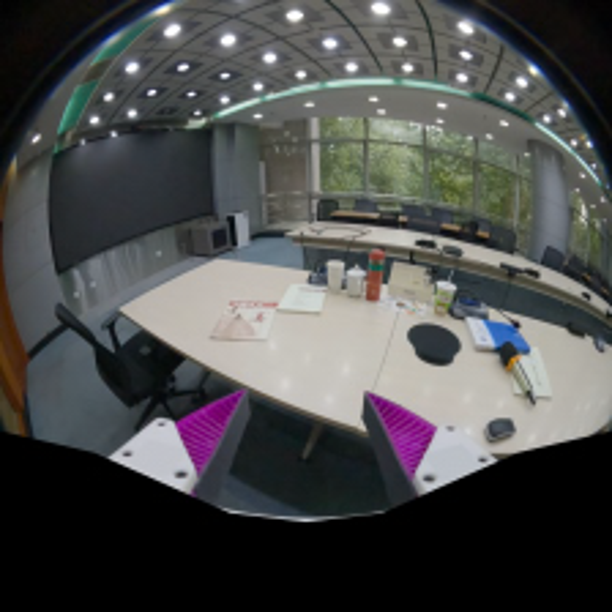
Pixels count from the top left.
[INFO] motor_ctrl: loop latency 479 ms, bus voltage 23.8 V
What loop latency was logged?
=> 479 ms
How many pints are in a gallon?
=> There are 8 pints in a gallon.
Given 200 centimeters, is the large pale meeting table at (301, 356) nearer the camera than that? Yes or no?
=> yes
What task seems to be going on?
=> The open gripper seems to be approaching the items on the table, but the exact task isn't clear.
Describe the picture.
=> A fisheye view of a meeting room shows a gripper with purple-lined fingers facing a pale table with papers, cups, a black hat-like object and other items, with a dark screen and windows behind.
what is distance of pixel (170, 438) to the camera
In cm, please.
=> approximately 8.2 centimeters
